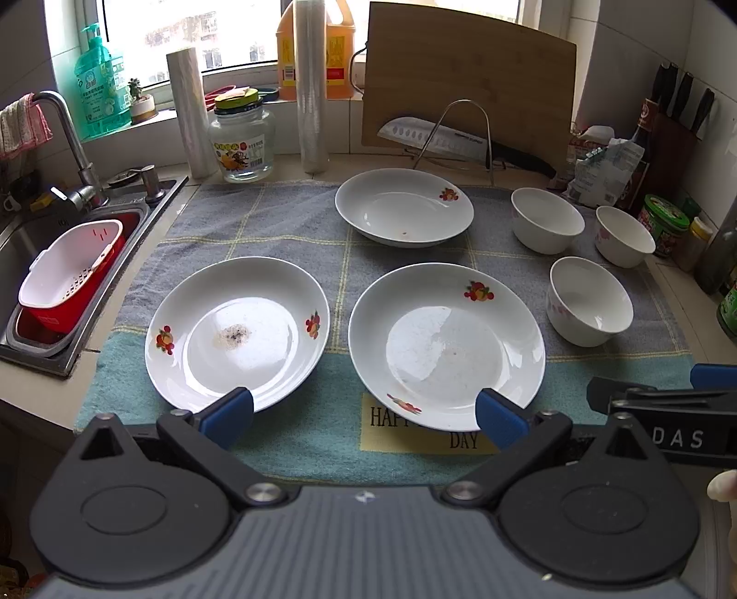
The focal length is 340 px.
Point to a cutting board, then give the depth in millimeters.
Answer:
(468, 79), 431 millimeters

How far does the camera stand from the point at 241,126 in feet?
1.512

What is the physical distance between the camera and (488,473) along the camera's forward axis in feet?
0.210

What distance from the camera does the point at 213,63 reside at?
56.0 centimetres

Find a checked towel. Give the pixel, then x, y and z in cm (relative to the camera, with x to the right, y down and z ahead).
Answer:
[295,221], at (-9.2, -11.7, 44.1)

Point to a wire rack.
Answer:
[489,142]

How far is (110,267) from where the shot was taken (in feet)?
1.325

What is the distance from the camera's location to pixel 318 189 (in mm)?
498

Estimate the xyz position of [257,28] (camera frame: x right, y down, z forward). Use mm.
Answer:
(-224, -588, 511)

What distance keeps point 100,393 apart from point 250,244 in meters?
0.257

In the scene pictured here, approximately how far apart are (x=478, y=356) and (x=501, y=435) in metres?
0.205

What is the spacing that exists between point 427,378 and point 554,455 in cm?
22.3

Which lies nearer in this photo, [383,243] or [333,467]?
[333,467]

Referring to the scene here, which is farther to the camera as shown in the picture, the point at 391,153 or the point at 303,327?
the point at 391,153

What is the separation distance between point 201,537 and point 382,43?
1.896 ft

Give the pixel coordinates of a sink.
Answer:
[28,231]

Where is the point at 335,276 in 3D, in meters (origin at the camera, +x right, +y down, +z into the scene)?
(-0.033, -0.037, 0.384)

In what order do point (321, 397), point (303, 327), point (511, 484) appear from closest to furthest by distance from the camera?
point (511, 484)
point (321, 397)
point (303, 327)

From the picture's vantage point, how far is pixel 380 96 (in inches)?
17.98

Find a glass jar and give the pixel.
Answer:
(242, 141)

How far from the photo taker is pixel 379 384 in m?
0.275

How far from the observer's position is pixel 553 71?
40.3 cm
